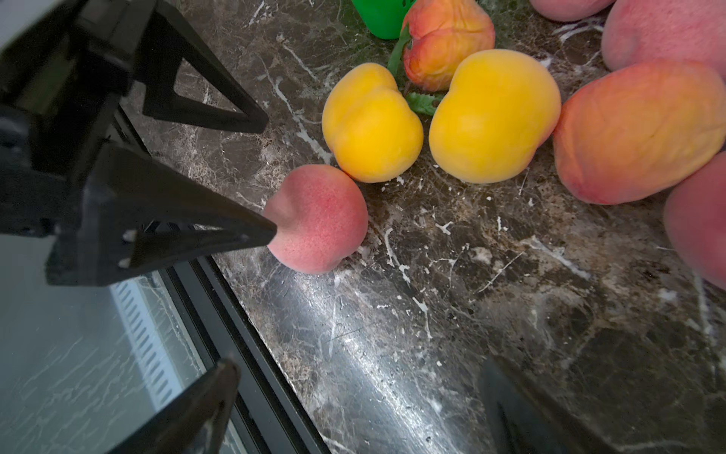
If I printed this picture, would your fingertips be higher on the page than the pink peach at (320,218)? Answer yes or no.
No
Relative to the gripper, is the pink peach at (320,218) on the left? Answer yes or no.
Yes
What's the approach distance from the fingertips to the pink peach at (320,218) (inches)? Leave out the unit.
3.7
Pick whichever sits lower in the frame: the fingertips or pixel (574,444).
Pixel (574,444)
